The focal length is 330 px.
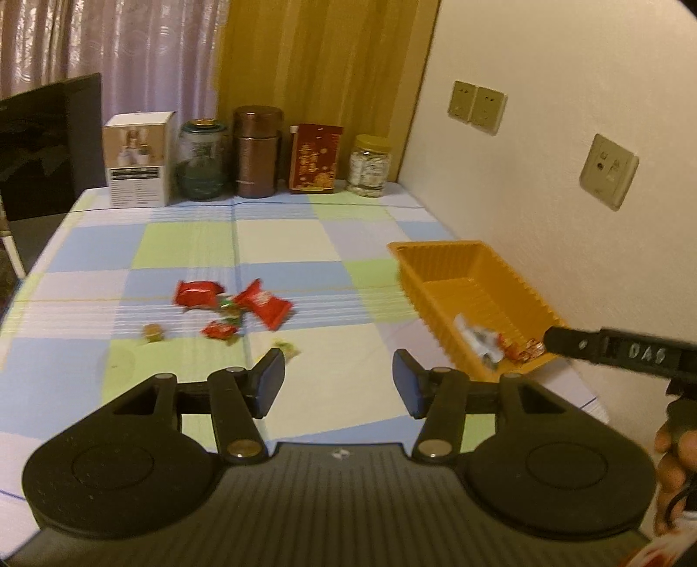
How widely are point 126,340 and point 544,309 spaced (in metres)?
0.58

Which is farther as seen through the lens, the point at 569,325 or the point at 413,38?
the point at 413,38

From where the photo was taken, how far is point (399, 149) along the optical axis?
842 mm

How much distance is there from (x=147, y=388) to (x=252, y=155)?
2.086 feet

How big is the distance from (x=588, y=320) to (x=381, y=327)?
33.2cm

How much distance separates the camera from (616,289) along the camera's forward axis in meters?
0.34

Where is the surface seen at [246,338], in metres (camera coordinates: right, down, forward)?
(-0.113, 0.076, 0.384)

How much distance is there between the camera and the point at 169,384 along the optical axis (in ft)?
0.28

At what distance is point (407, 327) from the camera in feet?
1.46

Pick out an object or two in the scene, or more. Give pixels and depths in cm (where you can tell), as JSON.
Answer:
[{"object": "brown canister", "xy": [257, 153], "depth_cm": 63.5}, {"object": "red tin", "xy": [314, 159], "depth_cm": 69.1}, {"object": "green glass jar", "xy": [203, 162]}, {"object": "white box", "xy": [137, 164], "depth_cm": 52.5}, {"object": "dark screen", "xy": [48, 144]}, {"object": "orange plastic tray", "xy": [514, 279], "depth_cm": 48.4}]

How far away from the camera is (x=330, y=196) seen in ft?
2.46

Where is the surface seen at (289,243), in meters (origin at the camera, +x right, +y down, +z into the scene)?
(-0.089, -0.058, 0.571)

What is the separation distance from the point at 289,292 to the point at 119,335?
0.810 ft

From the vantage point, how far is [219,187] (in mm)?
649

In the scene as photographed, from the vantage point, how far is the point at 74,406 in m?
0.24

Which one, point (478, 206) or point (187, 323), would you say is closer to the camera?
point (187, 323)

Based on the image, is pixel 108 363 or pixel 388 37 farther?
pixel 388 37

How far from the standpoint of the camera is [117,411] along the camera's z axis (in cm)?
6.6
